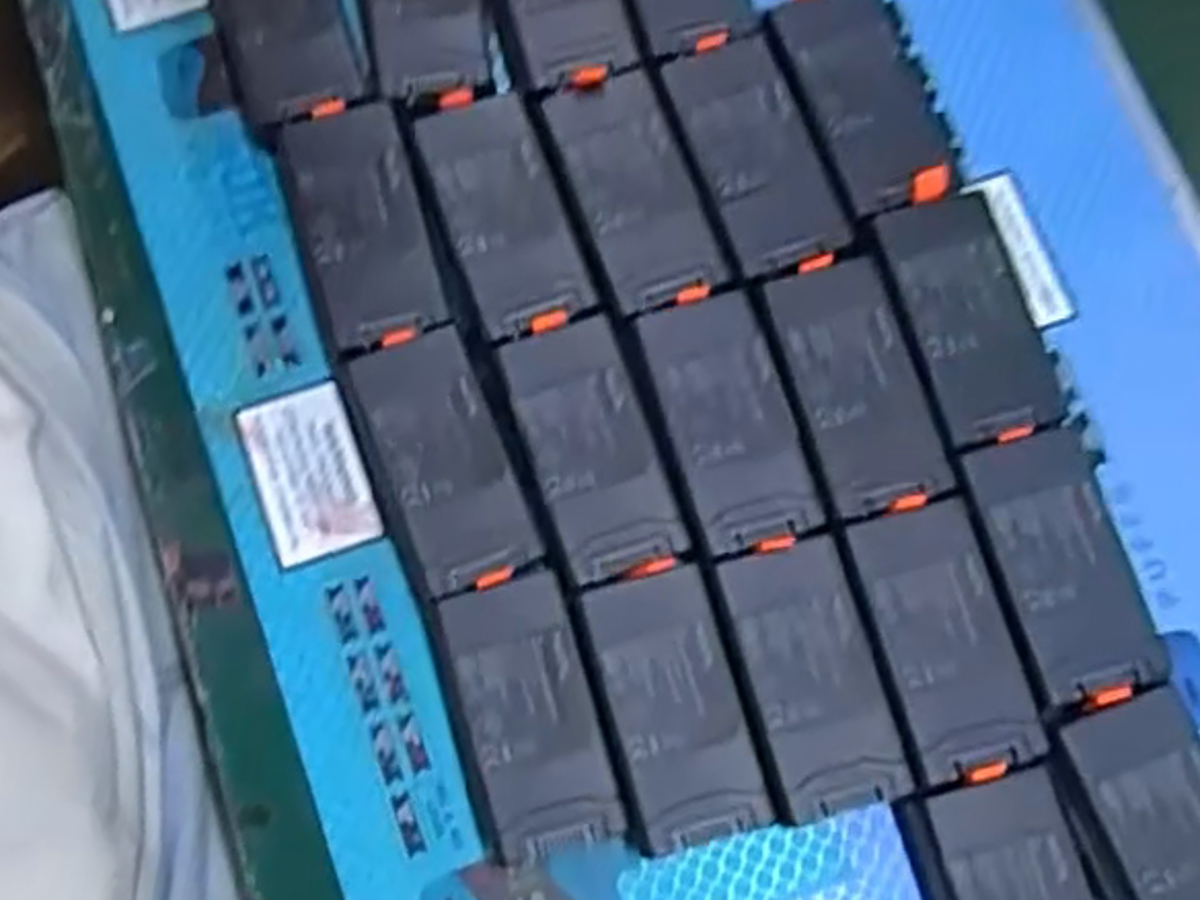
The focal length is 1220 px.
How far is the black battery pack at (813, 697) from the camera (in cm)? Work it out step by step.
Edge pixels: (769, 551), (852, 810)
True span ~ 9.1 cm
Span in pixels = sqrt((852 - 769)**2 + (810 - 551)**2) = 272 px
Distance = focal length * true span / span in pixels = 1220 * 9.1 / 272 = 40.8 cm
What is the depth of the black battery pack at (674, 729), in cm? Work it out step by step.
Edge pixels: (635, 578), (710, 841)
True span ~ 9.1 cm
Span in pixels = sqrt((710 - 635)**2 + (841 - 578)**2) = 273 px
Distance = focal length * true span / span in pixels = 1220 * 9.1 / 273 = 40.7 cm
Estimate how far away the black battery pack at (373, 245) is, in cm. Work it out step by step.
Edge pixels: (327, 113), (394, 343)
True span ~ 8.6 cm
Span in pixels = sqrt((394 - 327)**2 + (343 - 113)**2) = 240 px
Distance = focal length * true span / span in pixels = 1220 * 8.6 / 240 = 43.7 cm
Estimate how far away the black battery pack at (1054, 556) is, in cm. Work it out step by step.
Edge pixels: (1015, 440), (1113, 700)
True span ~ 9.5 cm
Span in pixels = sqrt((1113 - 1015)**2 + (700 - 440)**2) = 278 px
Distance = focal length * true span / span in pixels = 1220 * 9.5 / 278 = 41.7 cm
